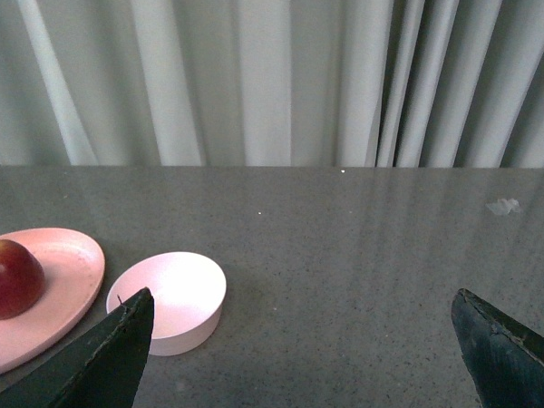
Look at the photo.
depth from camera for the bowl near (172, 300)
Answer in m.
0.416 m.

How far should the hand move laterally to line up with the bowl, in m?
Probably 0.125 m to the left.

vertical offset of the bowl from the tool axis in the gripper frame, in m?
Jog 0.221 m down.

